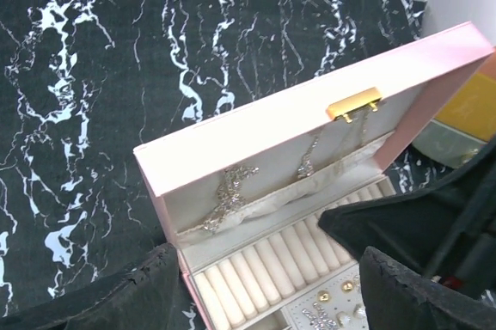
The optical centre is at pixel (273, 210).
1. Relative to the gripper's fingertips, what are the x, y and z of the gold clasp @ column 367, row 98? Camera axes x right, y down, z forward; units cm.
5.3, -7.7, 4.9
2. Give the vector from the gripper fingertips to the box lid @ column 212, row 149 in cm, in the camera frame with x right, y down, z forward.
-2.7, -4.7, 3.0
